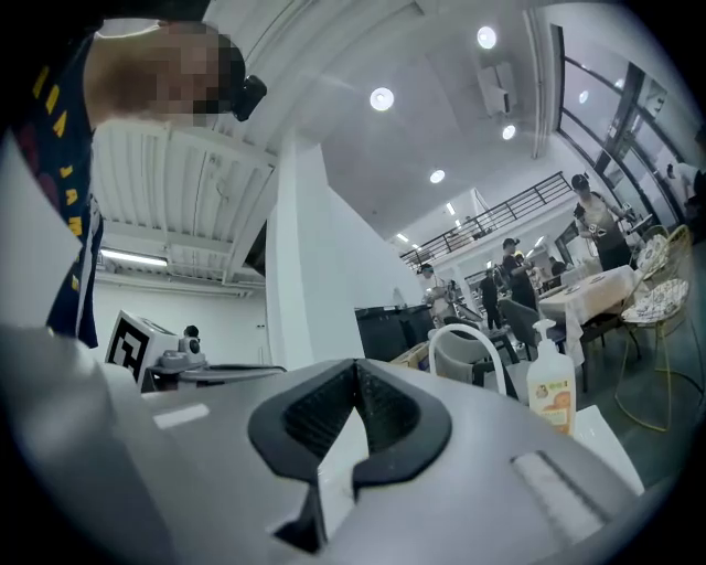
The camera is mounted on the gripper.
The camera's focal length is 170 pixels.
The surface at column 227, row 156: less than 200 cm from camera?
yes

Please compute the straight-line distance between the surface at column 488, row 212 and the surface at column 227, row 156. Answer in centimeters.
I'd say 621.4 cm.

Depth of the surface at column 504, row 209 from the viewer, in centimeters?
380.4 cm, roughly.

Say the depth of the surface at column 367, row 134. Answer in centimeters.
I'd estimate 310.8 cm.

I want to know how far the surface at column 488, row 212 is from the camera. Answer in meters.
4.216 m.

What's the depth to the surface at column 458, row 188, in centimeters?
Approximately 475.5 cm.

